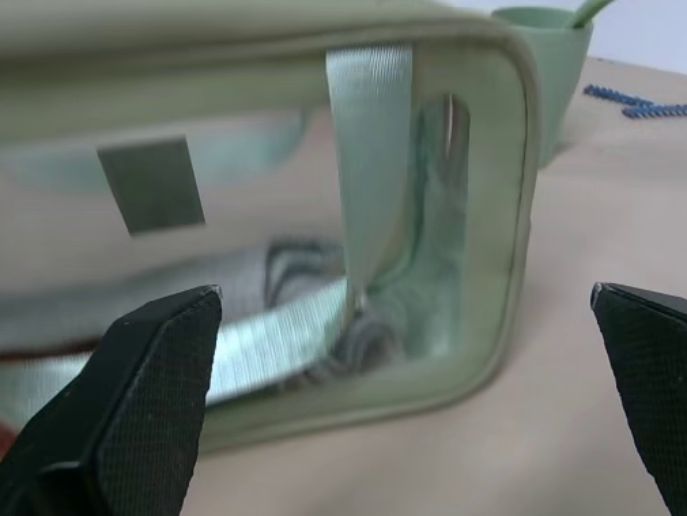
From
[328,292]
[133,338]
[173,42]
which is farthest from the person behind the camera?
[328,292]

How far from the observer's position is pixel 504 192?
18.0cm

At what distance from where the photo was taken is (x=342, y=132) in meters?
0.146

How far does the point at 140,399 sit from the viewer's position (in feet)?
0.220

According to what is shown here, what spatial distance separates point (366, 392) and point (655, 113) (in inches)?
16.27

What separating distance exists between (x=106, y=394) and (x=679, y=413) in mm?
76

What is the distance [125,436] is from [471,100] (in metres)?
0.132

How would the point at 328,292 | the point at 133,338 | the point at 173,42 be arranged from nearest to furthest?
the point at 133,338 < the point at 173,42 < the point at 328,292

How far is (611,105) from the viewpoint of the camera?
1.598 ft

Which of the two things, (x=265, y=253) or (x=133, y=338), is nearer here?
(x=133, y=338)

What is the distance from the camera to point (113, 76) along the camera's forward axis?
0.131 meters

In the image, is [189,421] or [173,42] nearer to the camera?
[189,421]

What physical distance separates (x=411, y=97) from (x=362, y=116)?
16 millimetres

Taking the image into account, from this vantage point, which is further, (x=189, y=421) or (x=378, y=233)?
(x=378, y=233)

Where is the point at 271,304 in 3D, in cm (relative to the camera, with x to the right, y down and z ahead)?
(-2.6, 1.6, 19.5)

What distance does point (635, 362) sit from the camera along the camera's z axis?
0.088 metres

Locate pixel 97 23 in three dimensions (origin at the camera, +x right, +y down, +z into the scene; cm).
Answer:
(-5.7, -5.4, 12.4)

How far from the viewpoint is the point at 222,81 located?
0.449 ft

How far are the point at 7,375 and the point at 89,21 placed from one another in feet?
0.355

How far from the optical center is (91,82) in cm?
13.0

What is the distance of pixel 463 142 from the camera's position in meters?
0.169

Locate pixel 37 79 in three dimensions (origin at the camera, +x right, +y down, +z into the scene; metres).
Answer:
(-0.072, -0.042, 0.128)
